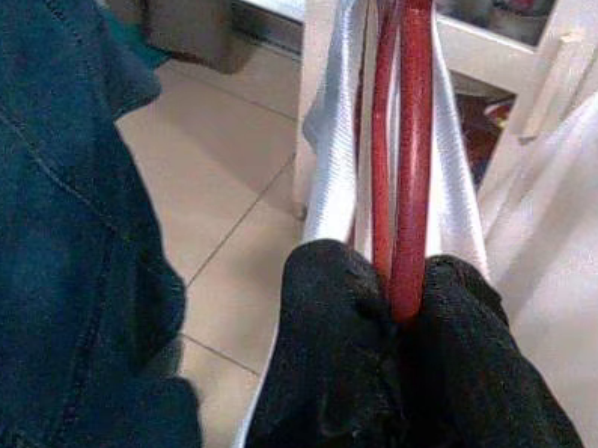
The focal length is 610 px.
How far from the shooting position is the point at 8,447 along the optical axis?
0.252 m

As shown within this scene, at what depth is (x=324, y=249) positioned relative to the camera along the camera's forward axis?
3.38 inches

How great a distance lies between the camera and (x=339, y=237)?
0.092 meters

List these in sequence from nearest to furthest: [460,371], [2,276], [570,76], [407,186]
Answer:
[460,371]
[407,186]
[2,276]
[570,76]

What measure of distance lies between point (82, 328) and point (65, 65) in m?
0.124

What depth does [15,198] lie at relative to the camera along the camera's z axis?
259 millimetres

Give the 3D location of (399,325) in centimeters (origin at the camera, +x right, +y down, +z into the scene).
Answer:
(1.3, 1.3, 7.9)

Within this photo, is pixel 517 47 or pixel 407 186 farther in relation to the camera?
pixel 517 47

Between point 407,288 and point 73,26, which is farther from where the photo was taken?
point 73,26

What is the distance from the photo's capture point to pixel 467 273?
85 mm

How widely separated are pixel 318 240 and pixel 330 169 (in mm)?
18

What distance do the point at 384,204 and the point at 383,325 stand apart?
0.026 m

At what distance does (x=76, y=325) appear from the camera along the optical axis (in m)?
0.299

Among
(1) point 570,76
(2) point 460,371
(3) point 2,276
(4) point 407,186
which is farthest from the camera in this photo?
(1) point 570,76

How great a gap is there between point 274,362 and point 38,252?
234 millimetres

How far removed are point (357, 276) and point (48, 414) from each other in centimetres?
24.4

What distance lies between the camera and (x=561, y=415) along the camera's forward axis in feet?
0.206

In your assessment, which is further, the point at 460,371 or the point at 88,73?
the point at 88,73

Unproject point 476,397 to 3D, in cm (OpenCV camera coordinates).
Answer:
(1.8, 1.8, 6.2)

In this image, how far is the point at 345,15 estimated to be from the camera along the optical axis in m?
0.128

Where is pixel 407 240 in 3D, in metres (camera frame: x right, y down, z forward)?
(0.015, 0.002, 0.082)

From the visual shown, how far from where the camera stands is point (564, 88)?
658mm

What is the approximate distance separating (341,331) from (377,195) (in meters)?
0.034
